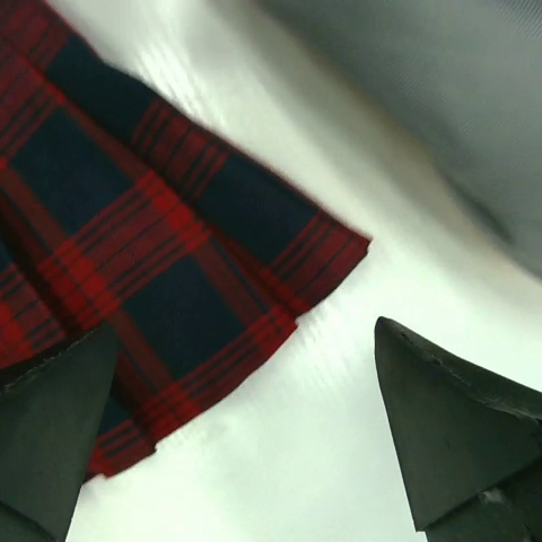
> What forward advance puts the fingertips level with the grey cloth seen at (x=504, y=85)?
A: 4.9 centimetres
B: 9.5 centimetres
A
> Along the line the hand is pointing, how far ahead of the fingertips does the plaid skirt seen at (x=66, y=206) lie?
A: 11.2 centimetres
B: 6.8 centimetres
B
> Lateral offset direction of the grey cloth seen at (x=504, y=85) relative to the TCP: left or right?
A: left
B: right
B
> Tell me whether the plaid skirt seen at (x=66, y=206) is left or right of the end effector.
A: left
B: right
A
